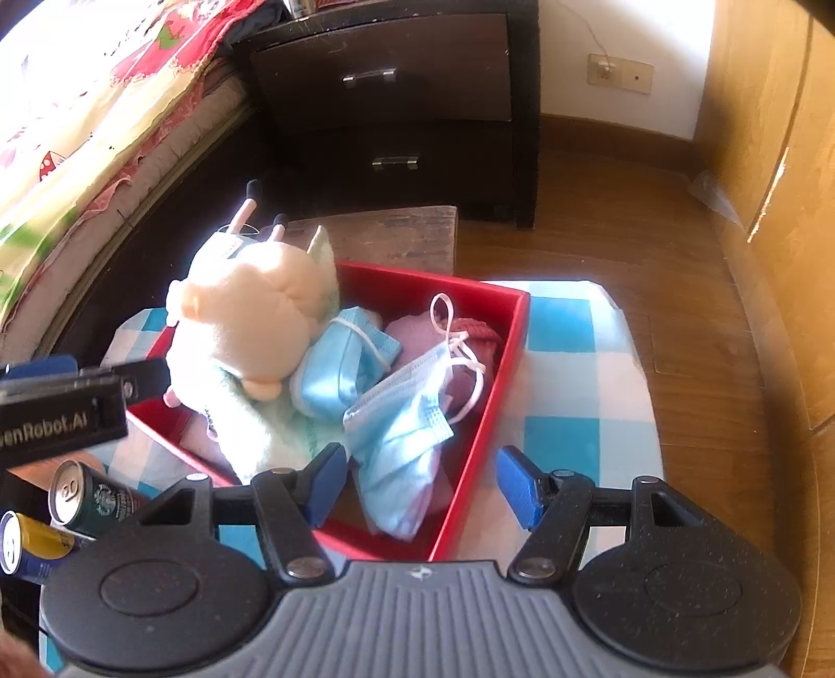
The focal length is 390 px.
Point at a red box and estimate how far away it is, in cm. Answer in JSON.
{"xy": [395, 292], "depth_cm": 28.9}
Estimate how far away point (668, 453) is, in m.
0.48
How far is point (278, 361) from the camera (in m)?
0.22
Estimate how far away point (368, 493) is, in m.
0.22
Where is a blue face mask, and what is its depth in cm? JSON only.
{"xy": [352, 354], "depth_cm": 22.8}
